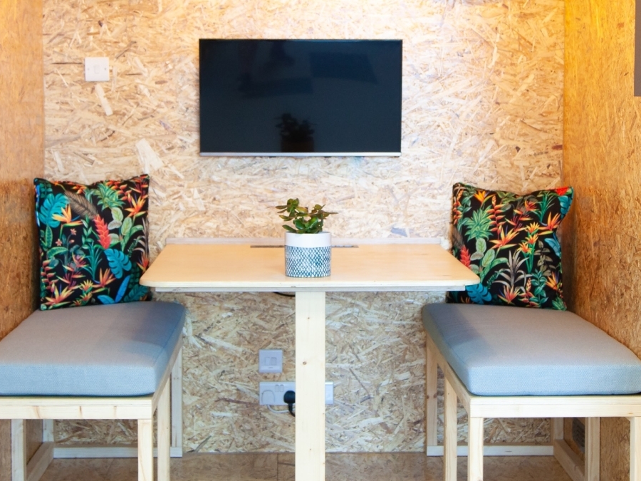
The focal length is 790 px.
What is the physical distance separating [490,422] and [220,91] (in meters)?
1.59

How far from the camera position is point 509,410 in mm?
2110

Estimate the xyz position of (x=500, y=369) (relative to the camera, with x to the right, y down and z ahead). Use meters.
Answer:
(0.48, 0.34, 2.10)

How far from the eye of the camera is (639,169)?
2.20 meters

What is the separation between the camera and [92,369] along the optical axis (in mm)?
2075

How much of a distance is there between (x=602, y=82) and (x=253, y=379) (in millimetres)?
1610

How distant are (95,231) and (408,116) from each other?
119 centimetres

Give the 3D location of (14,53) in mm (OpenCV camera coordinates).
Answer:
(-984, -600, 2543)

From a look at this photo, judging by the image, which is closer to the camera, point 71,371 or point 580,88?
point 71,371

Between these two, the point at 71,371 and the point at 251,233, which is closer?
the point at 71,371

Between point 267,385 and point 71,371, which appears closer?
point 71,371

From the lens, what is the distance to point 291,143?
2.89m

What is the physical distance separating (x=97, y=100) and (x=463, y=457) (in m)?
1.93

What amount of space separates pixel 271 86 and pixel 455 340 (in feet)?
3.76

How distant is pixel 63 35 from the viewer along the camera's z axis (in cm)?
286

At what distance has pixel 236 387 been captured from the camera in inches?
118

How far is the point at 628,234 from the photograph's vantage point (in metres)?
2.29

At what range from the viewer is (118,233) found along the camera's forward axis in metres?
2.72

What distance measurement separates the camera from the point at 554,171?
2.96 meters

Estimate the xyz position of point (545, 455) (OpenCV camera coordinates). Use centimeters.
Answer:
(85, 81, 300)

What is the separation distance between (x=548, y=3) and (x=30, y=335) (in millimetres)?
2112
